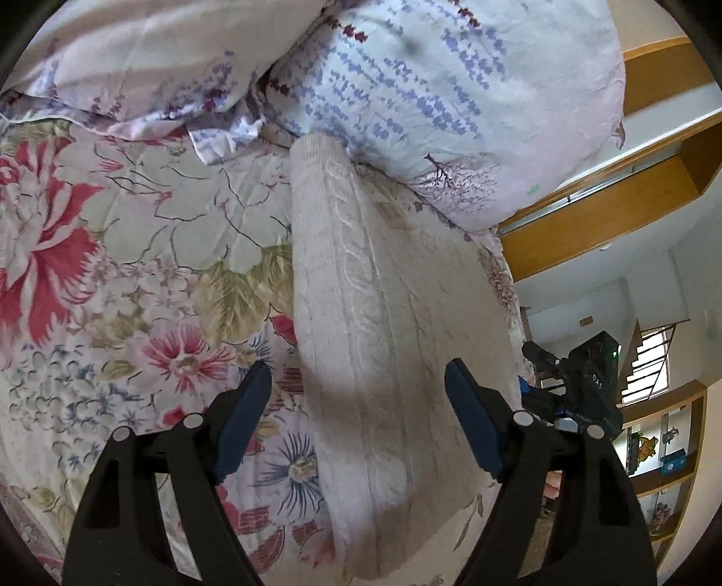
pixel of the floral bedspread:
(135, 252)
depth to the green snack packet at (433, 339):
Green snack packet not found
